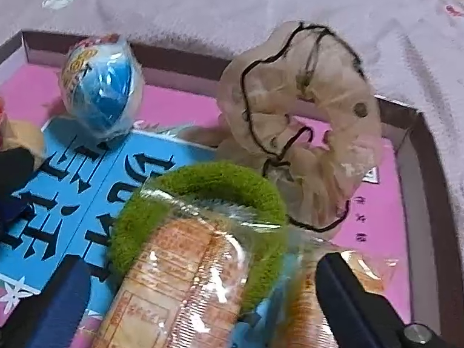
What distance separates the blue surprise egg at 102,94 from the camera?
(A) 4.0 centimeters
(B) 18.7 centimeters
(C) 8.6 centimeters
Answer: B
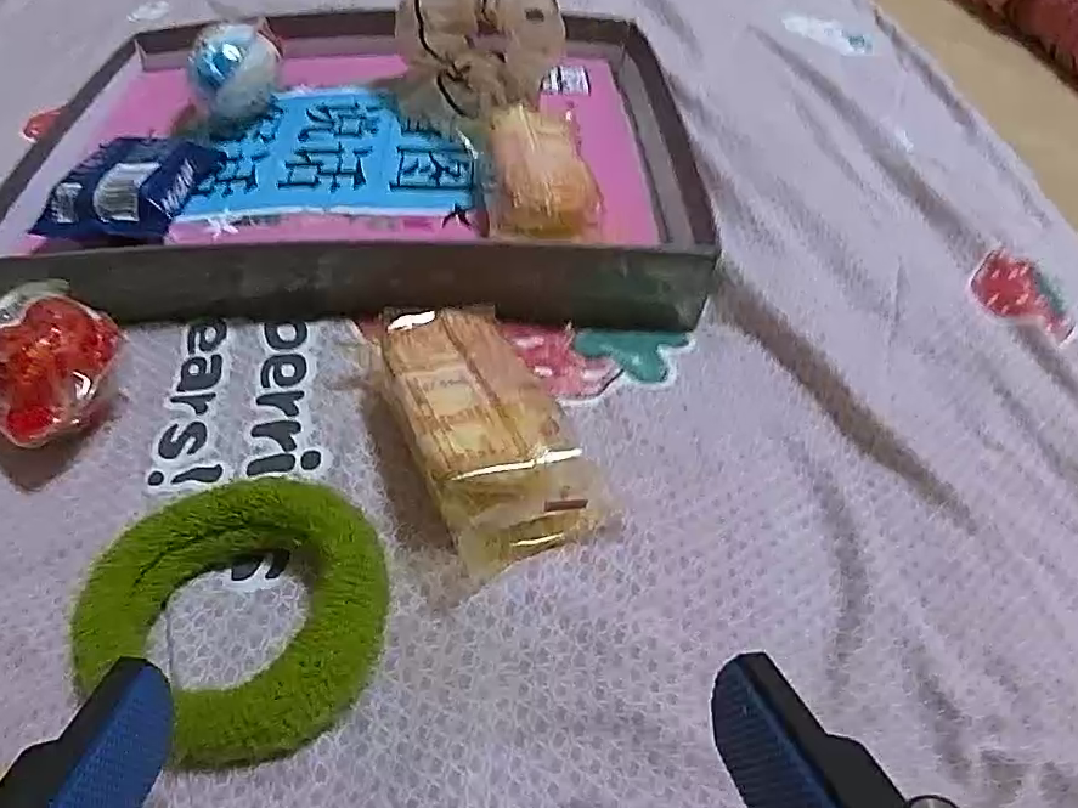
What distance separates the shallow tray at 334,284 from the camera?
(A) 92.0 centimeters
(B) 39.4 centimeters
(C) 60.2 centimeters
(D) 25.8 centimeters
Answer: D
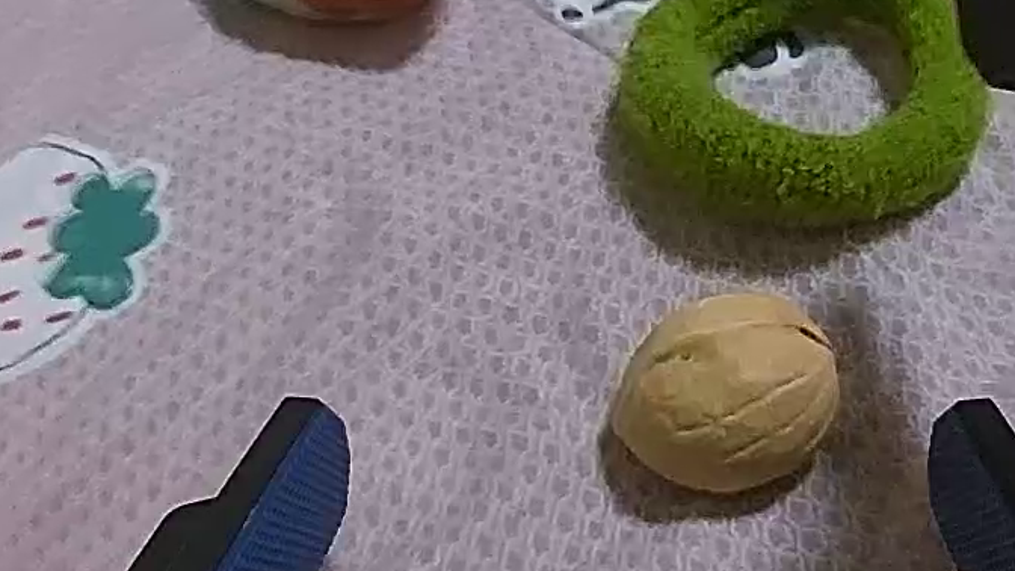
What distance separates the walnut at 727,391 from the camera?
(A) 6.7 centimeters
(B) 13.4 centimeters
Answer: B
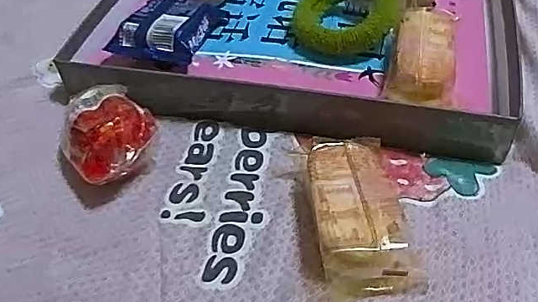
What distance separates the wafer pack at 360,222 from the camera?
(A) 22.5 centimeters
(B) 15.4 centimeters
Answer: A
